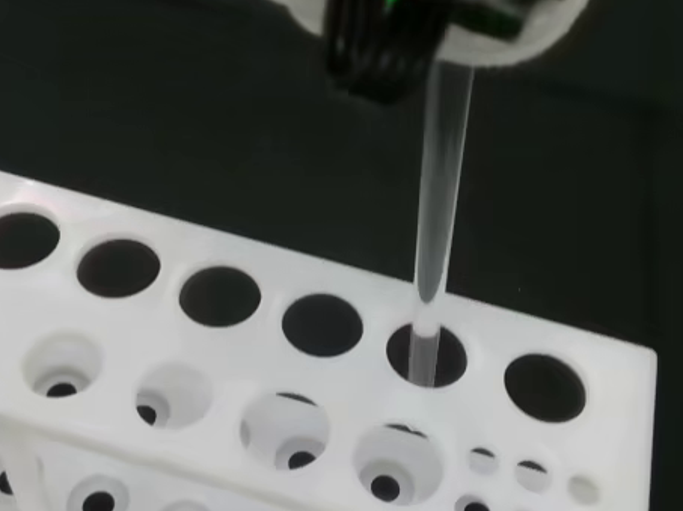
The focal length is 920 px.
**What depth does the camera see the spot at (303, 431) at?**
Somewhere near 31.3 cm.

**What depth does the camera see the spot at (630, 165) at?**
Somewhere near 41.4 cm.

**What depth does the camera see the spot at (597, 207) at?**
Somewhere near 39.6 cm.

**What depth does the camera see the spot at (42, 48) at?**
Somewhere near 42.3 cm.

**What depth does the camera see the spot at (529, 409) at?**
Somewhere near 33.3 cm.

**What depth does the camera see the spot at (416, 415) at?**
Somewhere near 22.7 cm.

